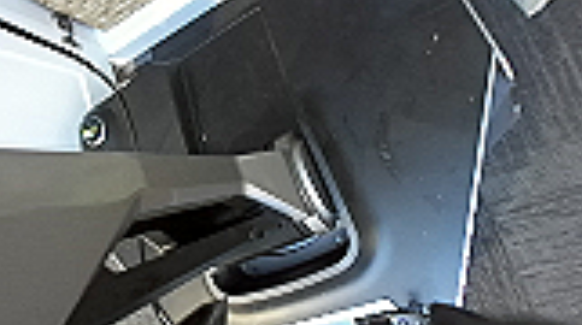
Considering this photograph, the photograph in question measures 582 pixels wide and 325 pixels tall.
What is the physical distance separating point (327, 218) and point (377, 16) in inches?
10.74

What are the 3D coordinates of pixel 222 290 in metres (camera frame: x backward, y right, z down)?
(-0.424, -0.094, 0.175)

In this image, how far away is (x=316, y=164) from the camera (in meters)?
0.39

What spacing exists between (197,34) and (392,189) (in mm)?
685

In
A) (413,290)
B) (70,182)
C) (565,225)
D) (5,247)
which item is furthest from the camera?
(565,225)

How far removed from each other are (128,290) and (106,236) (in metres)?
0.03

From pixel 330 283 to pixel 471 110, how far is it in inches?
10.47

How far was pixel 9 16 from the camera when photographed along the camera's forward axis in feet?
1.97

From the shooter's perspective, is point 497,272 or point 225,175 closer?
point 225,175

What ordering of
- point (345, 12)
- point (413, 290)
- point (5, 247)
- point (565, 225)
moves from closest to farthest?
point (5, 247), point (413, 290), point (345, 12), point (565, 225)

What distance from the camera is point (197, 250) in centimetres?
19.4

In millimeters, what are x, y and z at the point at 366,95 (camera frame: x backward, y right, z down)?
(-413, 98, -86)

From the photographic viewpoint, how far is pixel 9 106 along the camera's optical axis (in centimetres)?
55.2

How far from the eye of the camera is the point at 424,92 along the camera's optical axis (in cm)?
39.0

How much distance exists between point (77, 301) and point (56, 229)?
2.8 centimetres

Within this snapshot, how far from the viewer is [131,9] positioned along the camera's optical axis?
0.76m

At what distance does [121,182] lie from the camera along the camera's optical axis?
0.15 m

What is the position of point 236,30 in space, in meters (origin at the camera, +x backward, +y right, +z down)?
(-0.550, -0.095, -0.231)

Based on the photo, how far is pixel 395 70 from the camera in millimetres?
405

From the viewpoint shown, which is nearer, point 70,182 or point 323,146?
point 70,182

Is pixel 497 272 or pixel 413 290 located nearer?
pixel 413 290

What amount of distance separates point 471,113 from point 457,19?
0.12m

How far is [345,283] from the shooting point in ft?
1.29
